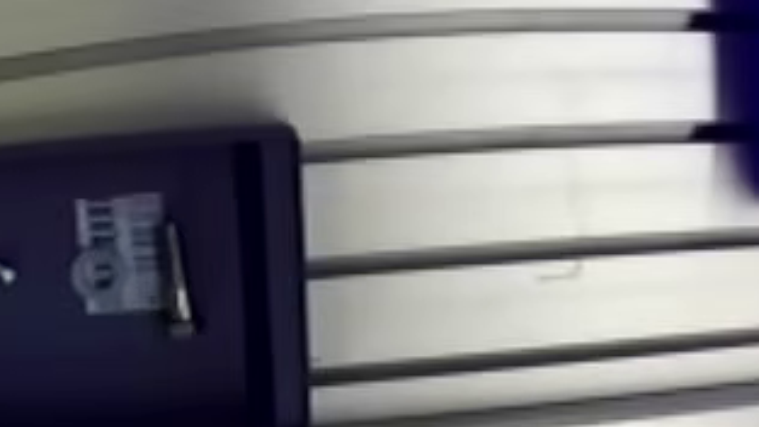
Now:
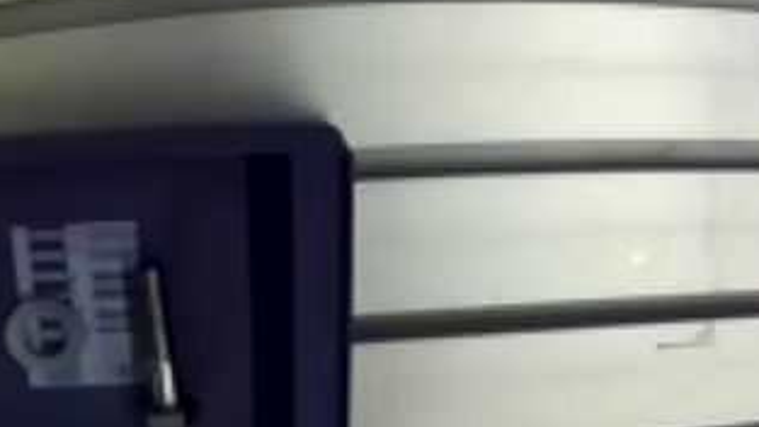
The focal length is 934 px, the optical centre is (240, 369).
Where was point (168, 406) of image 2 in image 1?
[184, 319]
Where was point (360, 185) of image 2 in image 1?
[310, 167]
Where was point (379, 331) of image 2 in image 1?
[332, 268]
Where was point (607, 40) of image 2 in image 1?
[482, 59]
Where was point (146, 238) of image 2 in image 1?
[167, 204]
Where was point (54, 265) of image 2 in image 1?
[105, 225]
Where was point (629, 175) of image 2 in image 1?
[505, 153]
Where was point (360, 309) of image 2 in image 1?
[312, 256]
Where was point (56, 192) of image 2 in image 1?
[107, 175]
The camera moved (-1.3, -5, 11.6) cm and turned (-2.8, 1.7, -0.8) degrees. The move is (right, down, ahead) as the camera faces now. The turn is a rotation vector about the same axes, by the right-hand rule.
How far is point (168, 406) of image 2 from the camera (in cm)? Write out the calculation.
Match in image 1: (184, 319)
Lens distortion: small
Corrected for the turn = (184, 319) rotated by (2.8, -1.7, 0.8) degrees = (157, 272)
Parallax in y = 272 - 406 = -134 px
Pixels from centre = 272 - 369 = -97 px
Depth = (focal length * move down - pixels from centre * move ahead) / parallax = (934 * (-5) - (-97) * 11.6) / (-134) = (-4670 - (-1125.2)) / (-134) = -3544.8 / (-134) = 26.5 cm
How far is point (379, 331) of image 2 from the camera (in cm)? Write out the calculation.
Match in image 1: (332, 268)
Lens distortion: small
Corrected for the turn = (332, 268) rotated by (2.8, -1.7, 0.8) degrees = (306, 223)
Parallax in y = 223 - 331 = -108 px
Pixels from centre = 223 - 369 = -146 px
Depth = (focal length * move down - pixels from centre * move ahead) / parallax = (934 * (-5) - (-146) * 11.6) / (-108) = (-4670 - (-1693.6)) / (-108) = -2976.4 / (-108) = 27.6 cm
